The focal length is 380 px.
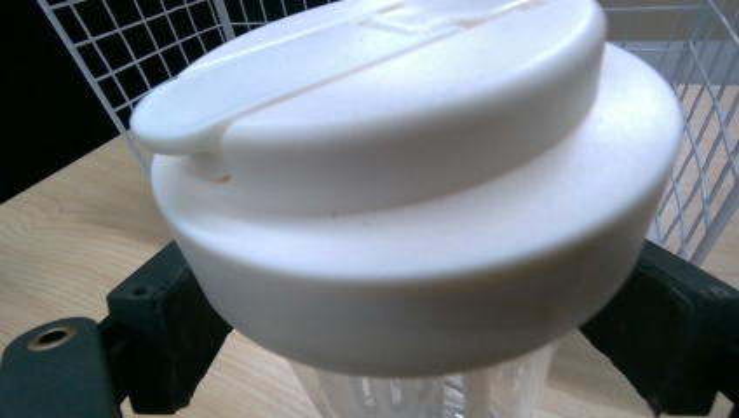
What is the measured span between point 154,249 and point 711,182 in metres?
0.419

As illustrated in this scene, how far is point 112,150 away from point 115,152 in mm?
12

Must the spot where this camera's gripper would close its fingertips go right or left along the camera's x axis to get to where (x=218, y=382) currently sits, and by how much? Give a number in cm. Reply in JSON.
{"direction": "left", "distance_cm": 9.2}

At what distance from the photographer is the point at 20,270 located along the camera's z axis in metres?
0.316

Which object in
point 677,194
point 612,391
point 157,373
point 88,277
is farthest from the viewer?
point 88,277

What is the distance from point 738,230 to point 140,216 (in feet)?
1.468

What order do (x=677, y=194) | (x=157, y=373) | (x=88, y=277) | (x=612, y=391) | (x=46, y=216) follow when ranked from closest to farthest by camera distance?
(x=157, y=373) → (x=612, y=391) → (x=677, y=194) → (x=88, y=277) → (x=46, y=216)

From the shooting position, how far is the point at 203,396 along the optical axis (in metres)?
0.205

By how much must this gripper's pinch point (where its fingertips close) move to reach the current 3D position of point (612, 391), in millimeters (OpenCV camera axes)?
(104, 78, 62)

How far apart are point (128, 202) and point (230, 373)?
0.791ft

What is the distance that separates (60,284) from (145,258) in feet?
0.220

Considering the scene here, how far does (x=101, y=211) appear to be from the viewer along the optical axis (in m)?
0.362

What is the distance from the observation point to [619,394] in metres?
0.172

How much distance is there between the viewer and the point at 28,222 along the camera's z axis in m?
0.371

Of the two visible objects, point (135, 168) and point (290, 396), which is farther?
point (135, 168)

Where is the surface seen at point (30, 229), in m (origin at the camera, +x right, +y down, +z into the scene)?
(-0.325, 0.020, 0.362)

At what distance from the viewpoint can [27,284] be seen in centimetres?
30.1

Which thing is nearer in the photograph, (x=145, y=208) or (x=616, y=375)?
(x=616, y=375)

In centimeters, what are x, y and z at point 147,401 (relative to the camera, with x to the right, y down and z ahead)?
(-4.2, 3.6, 7.1)

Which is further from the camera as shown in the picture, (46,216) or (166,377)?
(46,216)

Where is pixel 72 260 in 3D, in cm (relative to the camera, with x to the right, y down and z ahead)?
(-24.7, 4.3, 31.4)

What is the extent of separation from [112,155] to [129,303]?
479mm

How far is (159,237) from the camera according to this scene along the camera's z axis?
31.5cm

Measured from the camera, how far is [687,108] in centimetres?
33.0

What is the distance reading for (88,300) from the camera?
0.276 m

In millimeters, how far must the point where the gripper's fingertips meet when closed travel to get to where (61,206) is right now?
420

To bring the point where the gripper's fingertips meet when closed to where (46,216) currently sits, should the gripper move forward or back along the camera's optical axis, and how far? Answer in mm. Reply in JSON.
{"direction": "forward", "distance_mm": 260}
